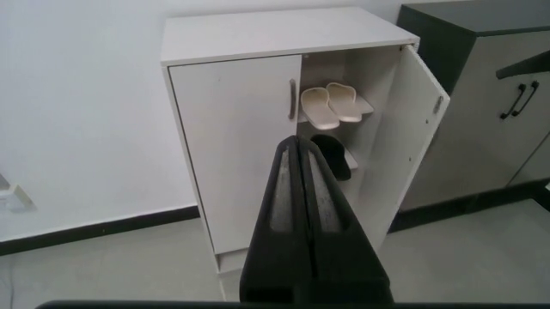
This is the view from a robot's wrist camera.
- the spot at pixel [180, 293] observed depth: 0.915 metres
- the spot at pixel [59, 51] observed depth: 0.638 metres
- camera-to-spot at pixel [260, 145] distance: 0.619 metres
- depth of the spot at pixel [94, 237]: 1.044 metres
- camera depth of the spot at pixel [479, 114]: 0.760 metres
- the spot at pixel [54, 120] distance from lens: 0.737 metres
- the spot at pixel [481, 172] depth value: 0.998 metres
